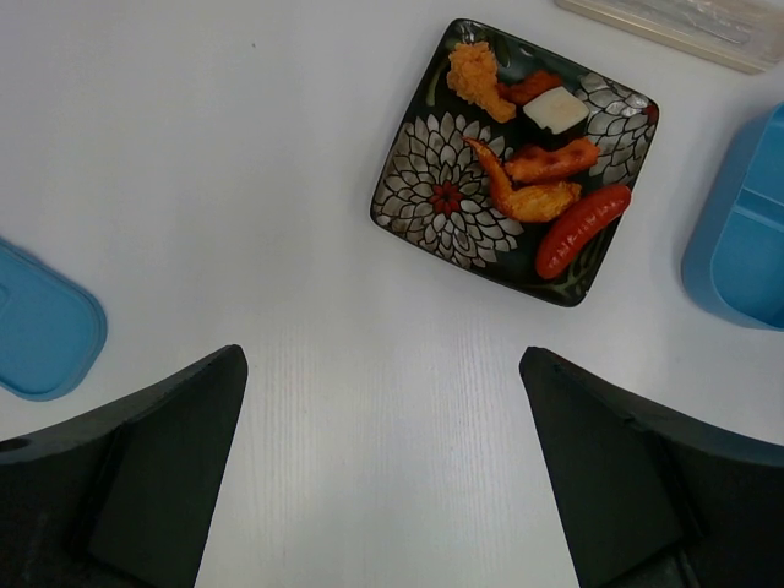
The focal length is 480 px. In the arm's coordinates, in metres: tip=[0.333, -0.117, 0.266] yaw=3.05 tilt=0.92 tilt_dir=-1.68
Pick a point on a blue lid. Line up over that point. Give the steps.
Blue lid: at (53, 324)
Spot straight below the gripper: (381, 336)
Error right in the image ≈ -0.274 m
Error up in the image ≈ 0.007 m
Image right, in the arm's axes = (cos(yaw), sin(yaw)) = (cos(3.05), sin(3.05)) = (-0.996, 0.091)
Image up, in the arm's axes = (-sin(yaw), cos(yaw)) = (-0.091, -0.996)
Move = error right * image right + error up * image up = -0.274 * (-0.996, 0.091) + 0.007 * (-0.091, -0.996) = (0.272, -0.032) m
Goal = tip + move = (0.333, -0.117) + (0.272, -0.032) = (0.605, -0.149) m
Distance to move = sqrt(0.272^2 + (-0.032)^2) = 0.274 m
Lined up before moving (within 0.02 m)? 0.274 >= 0.02, so no
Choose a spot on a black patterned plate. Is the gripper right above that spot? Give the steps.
Black patterned plate: at (431, 201)
Spot straight below the gripper: (381, 336)
Error right in the image ≈ 0.040 m
Error up in the image ≈ 0.113 m
Image right, in the arm's axes = (cos(yaw), sin(yaw)) = (cos(3.05), sin(3.05)) = (-0.996, 0.091)
Image up, in the arm's axes = (-sin(yaw), cos(yaw)) = (-0.091, -0.996)
Move = error right * image right + error up * image up = 0.040 * (-0.996, 0.091) + 0.113 * (-0.091, -0.996) = (-0.050, -0.109) m
Goal = tip + move = (0.333, -0.117) + (-0.050, -0.109) = (0.283, -0.226) m
Distance to move = sqrt((-0.050)^2 + (-0.109)^2) = 0.120 m
Lined up (within 0.02 m)? 0.120 >= 0.02, so no
